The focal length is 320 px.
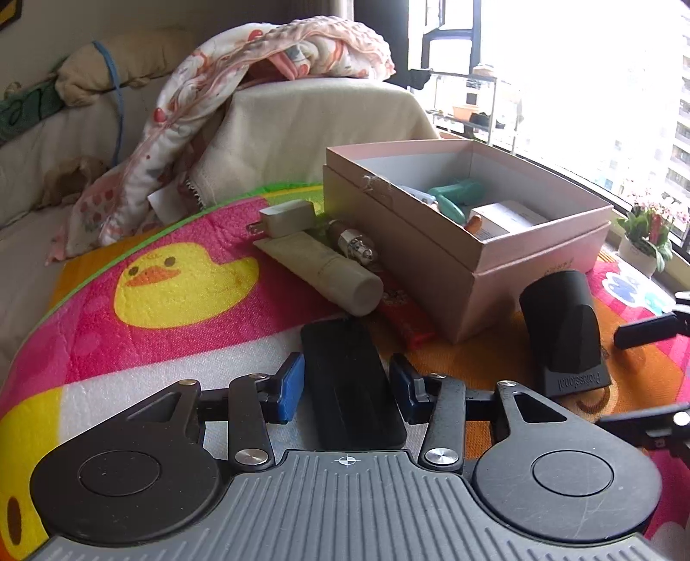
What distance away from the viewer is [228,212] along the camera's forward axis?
32.1cm

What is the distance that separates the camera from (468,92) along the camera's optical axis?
2166 millimetres

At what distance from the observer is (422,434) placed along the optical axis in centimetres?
13.1

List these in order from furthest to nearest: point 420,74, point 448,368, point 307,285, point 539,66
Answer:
1. point 420,74
2. point 539,66
3. point 307,285
4. point 448,368

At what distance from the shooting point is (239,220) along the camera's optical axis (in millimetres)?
309

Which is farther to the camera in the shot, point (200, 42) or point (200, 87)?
point (200, 42)

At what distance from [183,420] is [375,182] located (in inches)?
7.42

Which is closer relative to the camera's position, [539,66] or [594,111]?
[594,111]

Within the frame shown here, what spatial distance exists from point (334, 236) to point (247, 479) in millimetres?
212

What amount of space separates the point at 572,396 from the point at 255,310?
20.4 cm

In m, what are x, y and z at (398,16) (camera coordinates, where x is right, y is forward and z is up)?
(0.169, 0.757, 0.855)

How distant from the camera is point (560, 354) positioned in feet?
0.47

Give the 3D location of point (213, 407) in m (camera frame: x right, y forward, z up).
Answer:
(-0.036, 0.079, -0.034)

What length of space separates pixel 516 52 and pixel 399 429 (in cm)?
275.4

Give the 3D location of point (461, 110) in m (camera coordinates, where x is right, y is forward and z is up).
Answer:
(0.839, 1.991, 1.259)

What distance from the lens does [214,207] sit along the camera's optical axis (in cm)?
33.3

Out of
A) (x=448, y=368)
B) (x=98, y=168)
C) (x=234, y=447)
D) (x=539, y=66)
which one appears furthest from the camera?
(x=539, y=66)

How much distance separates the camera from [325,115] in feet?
1.19

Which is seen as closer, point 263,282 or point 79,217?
point 263,282

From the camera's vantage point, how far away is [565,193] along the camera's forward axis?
25.3cm

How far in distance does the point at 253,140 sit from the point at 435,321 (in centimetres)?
29.1

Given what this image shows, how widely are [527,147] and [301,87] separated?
2.31 meters

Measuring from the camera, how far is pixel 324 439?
0.13m
